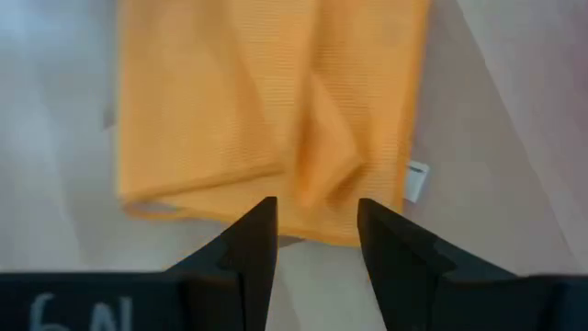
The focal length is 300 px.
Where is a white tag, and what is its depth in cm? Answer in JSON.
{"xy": [415, 179], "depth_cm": 15.8}
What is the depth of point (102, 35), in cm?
21.4
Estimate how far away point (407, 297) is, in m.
0.077
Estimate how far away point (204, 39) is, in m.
0.173
